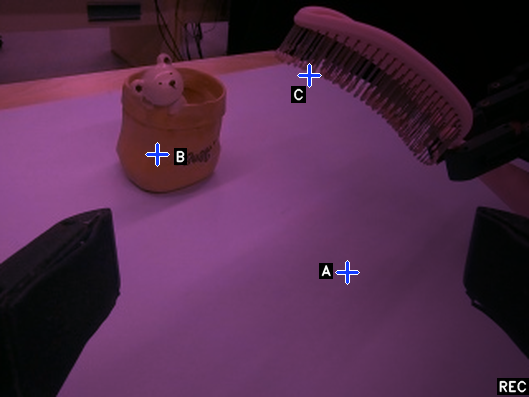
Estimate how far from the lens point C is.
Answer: 576 mm
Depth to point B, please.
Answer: 264 mm
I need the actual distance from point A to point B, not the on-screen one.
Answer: 167 mm
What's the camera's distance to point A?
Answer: 271 mm
